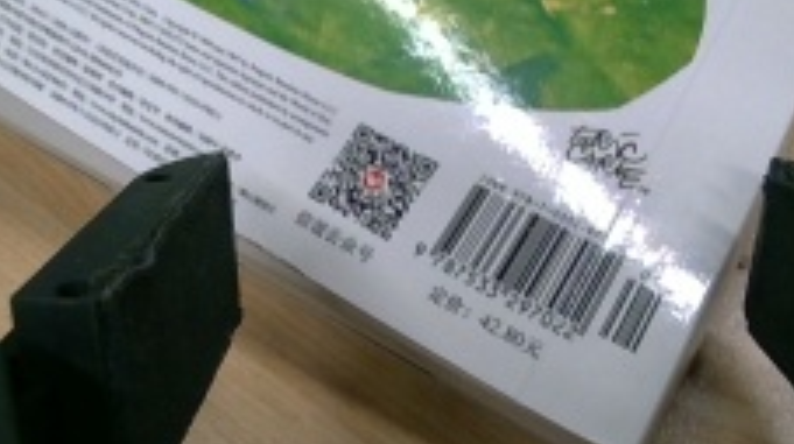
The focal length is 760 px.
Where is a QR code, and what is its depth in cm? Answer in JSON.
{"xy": [372, 187], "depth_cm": 11.8}
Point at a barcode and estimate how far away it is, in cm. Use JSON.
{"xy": [505, 242], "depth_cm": 11.1}
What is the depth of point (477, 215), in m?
0.113
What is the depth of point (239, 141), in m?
0.124
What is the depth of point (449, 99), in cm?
11.9
